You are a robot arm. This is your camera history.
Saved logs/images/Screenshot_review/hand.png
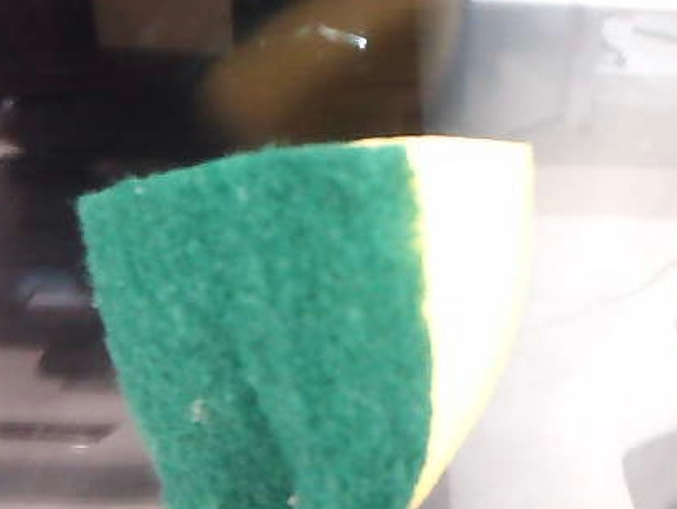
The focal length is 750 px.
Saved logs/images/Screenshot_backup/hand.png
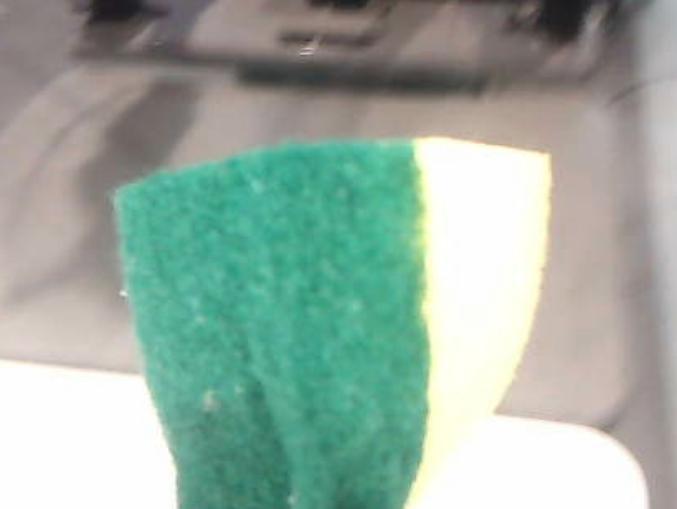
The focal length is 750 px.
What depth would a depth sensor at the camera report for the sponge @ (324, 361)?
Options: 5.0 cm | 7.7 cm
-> 7.7 cm
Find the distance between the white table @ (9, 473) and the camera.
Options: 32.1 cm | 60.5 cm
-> 60.5 cm
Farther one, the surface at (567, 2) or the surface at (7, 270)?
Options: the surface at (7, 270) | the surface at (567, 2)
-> the surface at (567, 2)
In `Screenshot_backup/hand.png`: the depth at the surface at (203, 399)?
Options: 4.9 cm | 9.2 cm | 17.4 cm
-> 9.2 cm
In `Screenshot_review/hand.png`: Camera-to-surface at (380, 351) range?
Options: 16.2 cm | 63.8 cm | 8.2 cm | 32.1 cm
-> 8.2 cm
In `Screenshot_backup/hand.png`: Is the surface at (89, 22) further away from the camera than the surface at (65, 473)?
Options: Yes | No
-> Yes
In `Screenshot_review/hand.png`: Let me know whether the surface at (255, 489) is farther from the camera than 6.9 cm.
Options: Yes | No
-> Yes
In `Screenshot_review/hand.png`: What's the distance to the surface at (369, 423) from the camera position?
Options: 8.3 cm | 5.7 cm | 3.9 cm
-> 8.3 cm
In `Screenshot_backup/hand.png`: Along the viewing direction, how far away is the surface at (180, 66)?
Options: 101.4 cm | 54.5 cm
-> 101.4 cm
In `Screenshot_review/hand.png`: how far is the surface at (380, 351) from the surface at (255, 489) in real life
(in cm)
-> 2.9 cm
